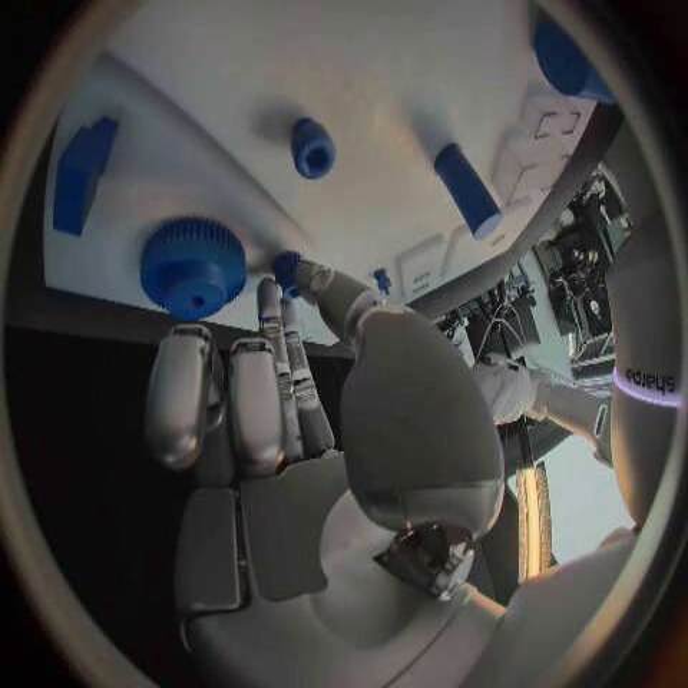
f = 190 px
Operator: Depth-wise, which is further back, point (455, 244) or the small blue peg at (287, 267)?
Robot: Point (455, 244), I'd say.
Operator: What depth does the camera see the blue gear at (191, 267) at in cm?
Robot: About 7.4 centimeters from the camera.
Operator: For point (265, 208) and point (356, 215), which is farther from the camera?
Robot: Point (356, 215), I'd say.
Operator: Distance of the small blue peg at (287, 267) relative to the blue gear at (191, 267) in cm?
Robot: It's about 6.0 centimeters.
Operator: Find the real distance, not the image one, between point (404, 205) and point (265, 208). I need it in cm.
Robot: Just about 8.4 centimeters.
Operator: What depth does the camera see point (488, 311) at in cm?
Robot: The depth is 67.4 centimeters.
